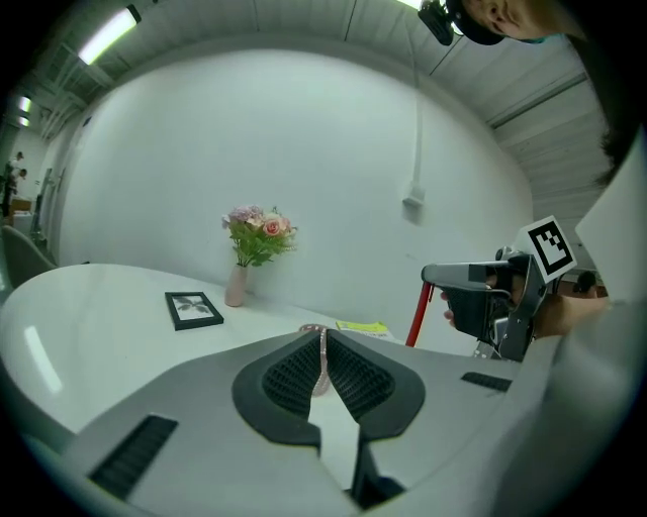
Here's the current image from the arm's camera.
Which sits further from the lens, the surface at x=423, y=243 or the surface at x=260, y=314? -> surface at x=423, y=243
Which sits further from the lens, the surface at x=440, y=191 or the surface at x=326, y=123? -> surface at x=440, y=191
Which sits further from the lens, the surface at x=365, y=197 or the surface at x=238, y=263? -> surface at x=365, y=197
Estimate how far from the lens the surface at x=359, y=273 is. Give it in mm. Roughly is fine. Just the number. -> 606
